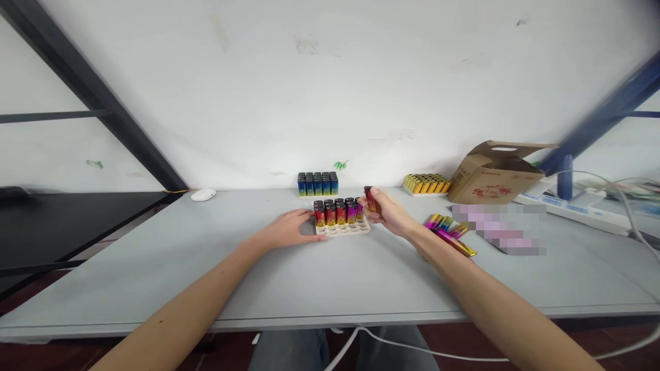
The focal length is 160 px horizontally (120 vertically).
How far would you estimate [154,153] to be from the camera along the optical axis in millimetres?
450

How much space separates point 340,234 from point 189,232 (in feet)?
1.217

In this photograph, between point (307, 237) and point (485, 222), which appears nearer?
point (307, 237)

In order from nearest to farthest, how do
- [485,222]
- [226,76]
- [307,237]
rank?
[307,237] → [226,76] → [485,222]

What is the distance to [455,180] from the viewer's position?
0.476m

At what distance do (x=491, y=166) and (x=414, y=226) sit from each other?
1.282 feet

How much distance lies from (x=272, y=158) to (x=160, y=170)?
0.323m

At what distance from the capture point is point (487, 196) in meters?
0.440

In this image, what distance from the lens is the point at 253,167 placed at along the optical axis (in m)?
0.502

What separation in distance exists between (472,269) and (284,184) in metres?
0.500

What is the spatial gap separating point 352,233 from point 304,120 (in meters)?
0.388

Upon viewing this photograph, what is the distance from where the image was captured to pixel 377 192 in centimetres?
28.1

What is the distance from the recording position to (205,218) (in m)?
0.427

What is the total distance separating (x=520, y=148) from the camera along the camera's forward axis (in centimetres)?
39.9

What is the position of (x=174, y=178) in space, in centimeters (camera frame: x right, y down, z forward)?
(-48.4, -3.0, 50.0)

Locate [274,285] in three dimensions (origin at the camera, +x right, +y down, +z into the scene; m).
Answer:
(-0.089, 0.200, 0.250)

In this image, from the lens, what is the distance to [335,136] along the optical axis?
447mm

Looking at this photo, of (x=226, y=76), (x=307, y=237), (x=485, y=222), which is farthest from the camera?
(x=485, y=222)

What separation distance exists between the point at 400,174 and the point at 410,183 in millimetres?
51

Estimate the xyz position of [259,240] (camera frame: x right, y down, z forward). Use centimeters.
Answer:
(-12.4, 12.2, 27.5)

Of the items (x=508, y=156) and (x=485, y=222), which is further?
(x=485, y=222)

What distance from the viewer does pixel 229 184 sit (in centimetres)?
54.3
